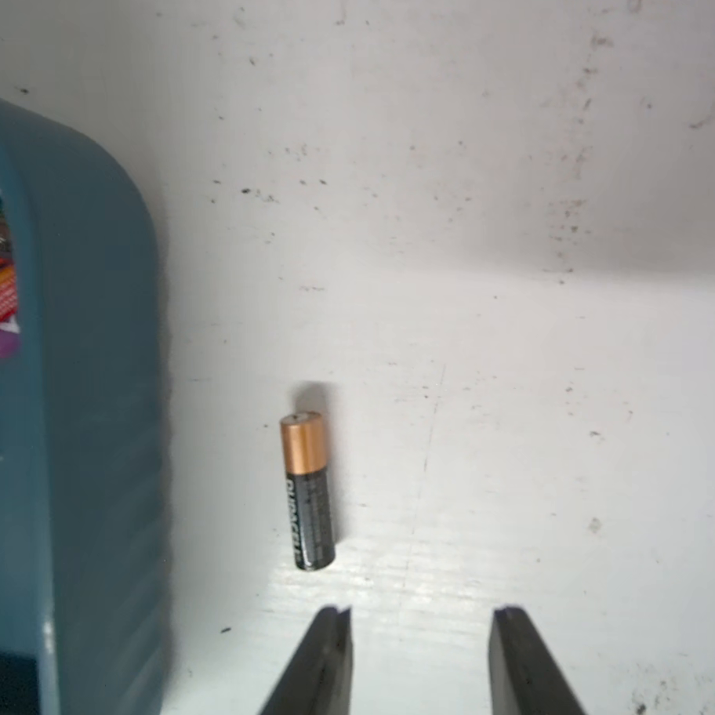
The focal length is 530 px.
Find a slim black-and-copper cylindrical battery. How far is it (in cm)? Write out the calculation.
Position in the image: (304, 435)
Opposite edges: (301, 412), (317, 569)
Size in pixels = sqrt((317 - 301)**2 + (569 - 412)**2) = 158 px
Physical size ~ 4.8 cm
Depth = focal length * physical size / size in pixels = 530 * 4.8 / 158 = 16.1 cm
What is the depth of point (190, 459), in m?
0.188
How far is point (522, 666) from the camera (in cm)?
7.8
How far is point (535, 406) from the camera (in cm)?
16.7
